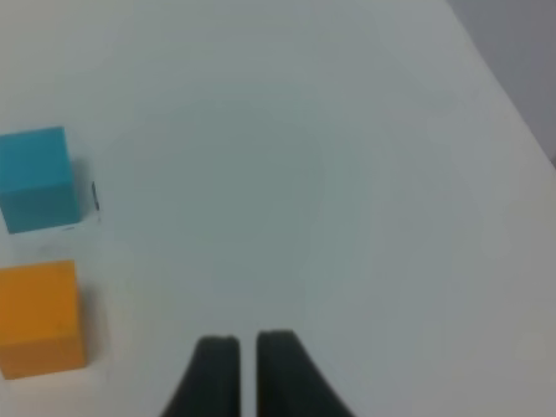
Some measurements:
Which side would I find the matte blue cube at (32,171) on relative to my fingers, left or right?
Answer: I'd say left.
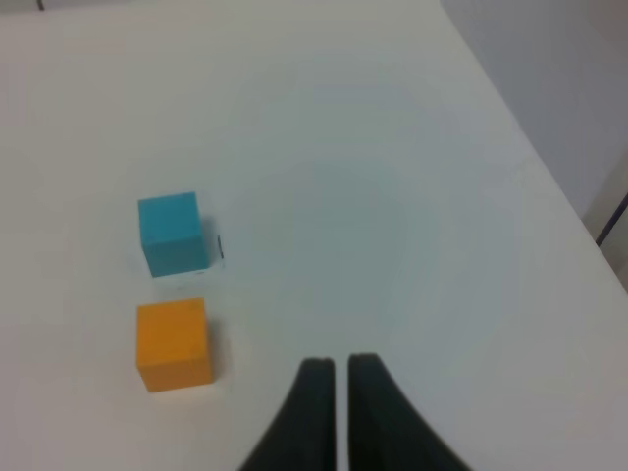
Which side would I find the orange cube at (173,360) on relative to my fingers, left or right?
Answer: I'd say left.
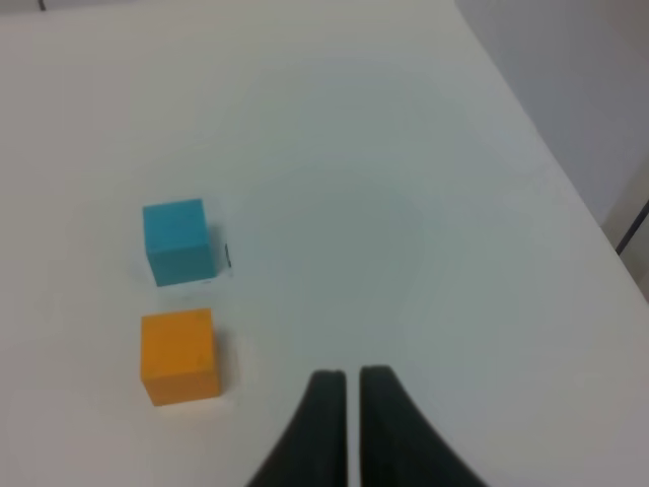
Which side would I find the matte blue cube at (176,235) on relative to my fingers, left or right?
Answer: I'd say left.
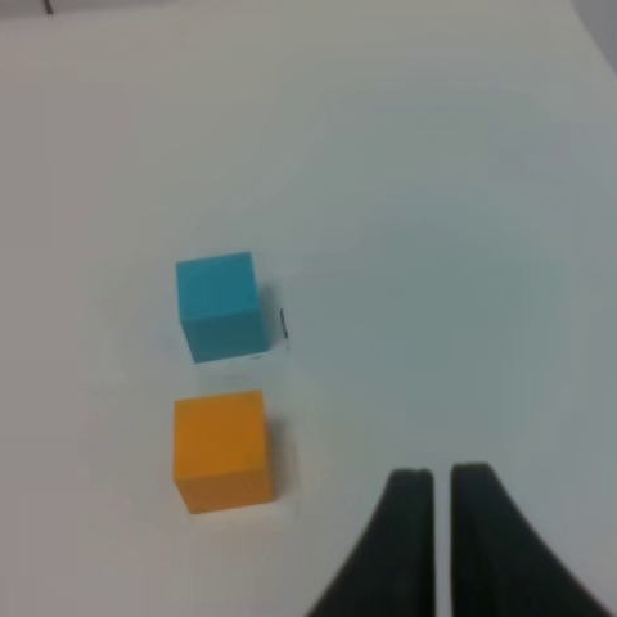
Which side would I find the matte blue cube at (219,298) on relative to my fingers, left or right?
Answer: I'd say left.
